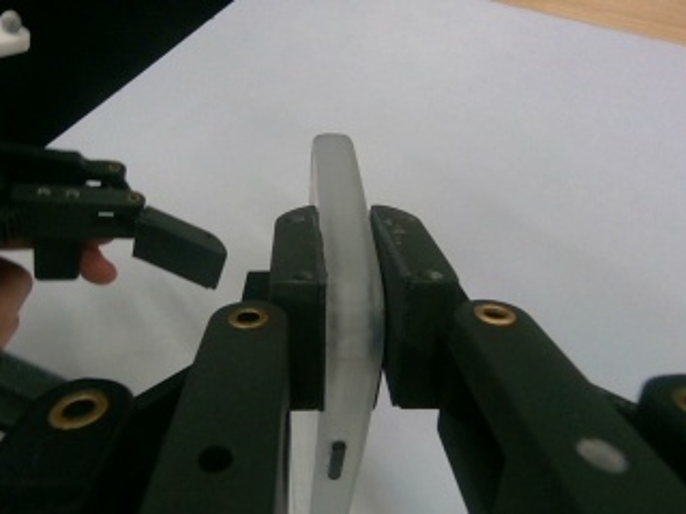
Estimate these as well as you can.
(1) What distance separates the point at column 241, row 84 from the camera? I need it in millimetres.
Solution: It's about 409 mm away.
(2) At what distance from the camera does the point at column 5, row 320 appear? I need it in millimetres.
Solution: The point at column 5, row 320 sits about 185 mm away.
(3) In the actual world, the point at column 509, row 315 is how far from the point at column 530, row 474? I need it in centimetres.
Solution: My estimate is 3 cm.
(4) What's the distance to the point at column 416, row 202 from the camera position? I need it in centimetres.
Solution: Maybe 29 cm.
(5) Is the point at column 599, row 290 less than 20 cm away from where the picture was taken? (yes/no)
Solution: No.
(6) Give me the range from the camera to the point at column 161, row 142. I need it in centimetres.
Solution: Estimated at 39 cm.
